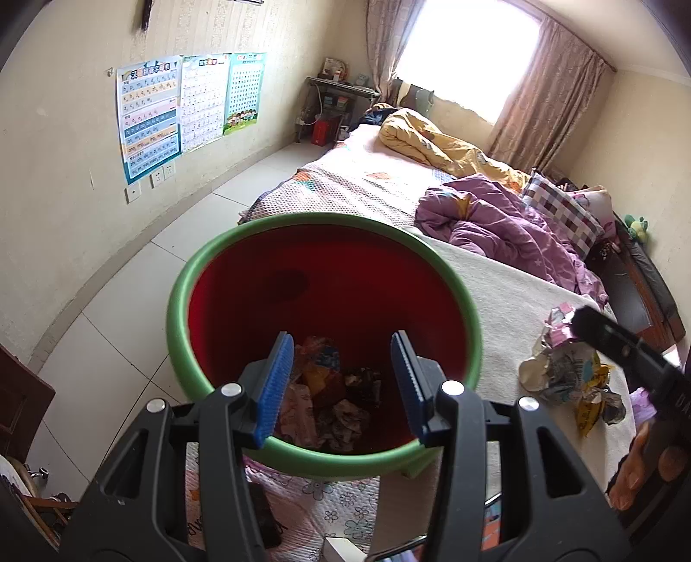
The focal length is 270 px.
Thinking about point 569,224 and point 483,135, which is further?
point 483,135

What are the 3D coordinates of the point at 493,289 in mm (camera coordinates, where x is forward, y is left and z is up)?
(339, -215, -26)

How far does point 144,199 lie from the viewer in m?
1.072

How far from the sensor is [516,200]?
1.225 meters

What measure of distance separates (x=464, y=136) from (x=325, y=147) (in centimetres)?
148.6

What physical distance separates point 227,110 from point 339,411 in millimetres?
1781

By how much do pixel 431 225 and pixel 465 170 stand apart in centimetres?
88.3

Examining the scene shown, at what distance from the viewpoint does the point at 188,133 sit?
45.94 inches

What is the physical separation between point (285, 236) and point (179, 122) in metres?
1.356

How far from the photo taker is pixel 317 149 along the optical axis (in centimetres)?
251.0

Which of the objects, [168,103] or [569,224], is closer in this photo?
[168,103]

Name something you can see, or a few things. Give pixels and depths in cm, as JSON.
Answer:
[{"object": "checked pillow", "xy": [561, 207], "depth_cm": 128.9}, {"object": "white mat", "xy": [518, 294], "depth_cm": 35.2}, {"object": "tiled floor", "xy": [129, 302], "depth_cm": 95.0}, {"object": "yellow quilt", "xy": [436, 138], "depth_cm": 167.7}, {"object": "small table", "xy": [340, 87], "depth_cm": 219.6}, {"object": "round bin", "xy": [302, 219], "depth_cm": 26.5}]

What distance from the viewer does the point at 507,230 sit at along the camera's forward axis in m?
0.819

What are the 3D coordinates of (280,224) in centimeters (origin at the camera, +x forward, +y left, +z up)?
(25.4, 6.3, 4.6)

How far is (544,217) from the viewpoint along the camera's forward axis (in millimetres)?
1322

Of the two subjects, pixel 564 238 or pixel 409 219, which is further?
pixel 564 238

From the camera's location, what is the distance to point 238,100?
1.409m

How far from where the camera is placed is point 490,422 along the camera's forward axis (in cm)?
6.0
